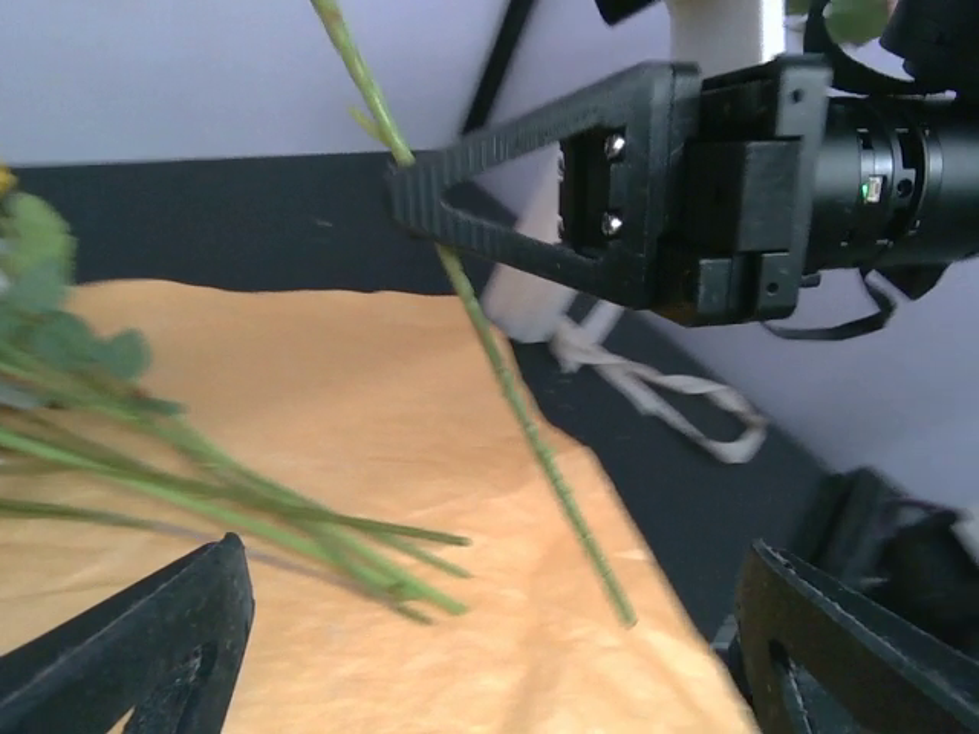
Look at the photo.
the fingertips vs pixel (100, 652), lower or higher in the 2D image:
higher
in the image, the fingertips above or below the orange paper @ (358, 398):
below
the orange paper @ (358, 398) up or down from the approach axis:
down
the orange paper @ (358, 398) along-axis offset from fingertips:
14.0 inches
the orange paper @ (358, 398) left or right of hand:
left
